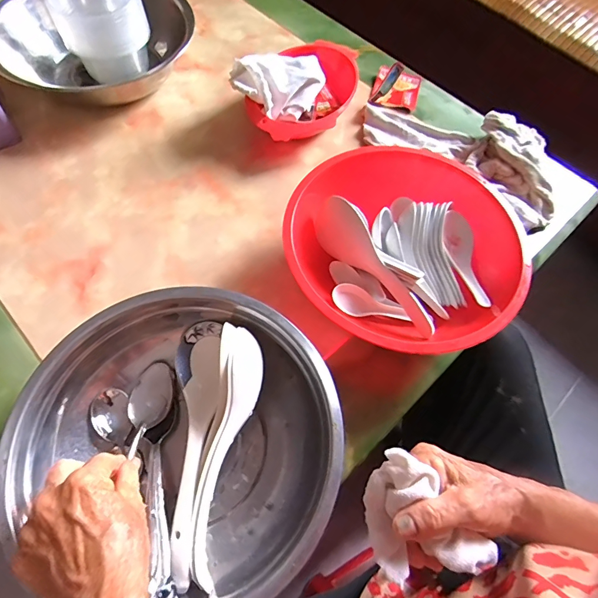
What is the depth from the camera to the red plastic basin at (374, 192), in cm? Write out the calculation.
Edge pixels: (282, 246), (527, 246)
Actual size across the view ≈ 26.8 cm
Size in pixels = 527 − 282 = 245 px
Focal length ≈ 400 px
Distance = focal length × actual size ÷ size in pixels = 400 × 26.8 ÷ 245 = 43.8 cm
